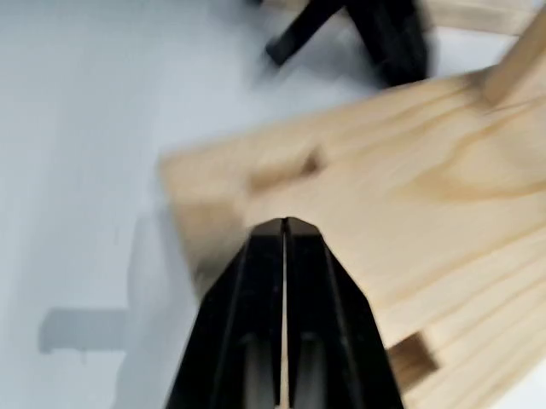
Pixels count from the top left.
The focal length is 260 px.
**Question:** Could you estimate how far the spot at 304,131 is from the camera in cm?
**Answer:** ~12.9 cm

**Question:** Find the distance between the spot at 467,172 and the camera. [cm]
**Answer:** ~13.3 cm

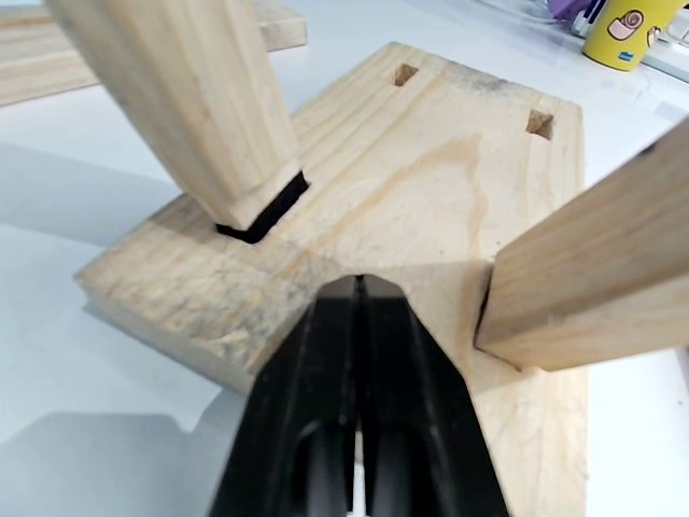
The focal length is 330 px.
**Question:** Could you estimate how far the spot at 627,222 is from the camera in cm?
**Answer:** ~6.7 cm

**Question:** Find the distance between the spot at 393,292 and the camera. [cm]
**Answer:** ~8.2 cm

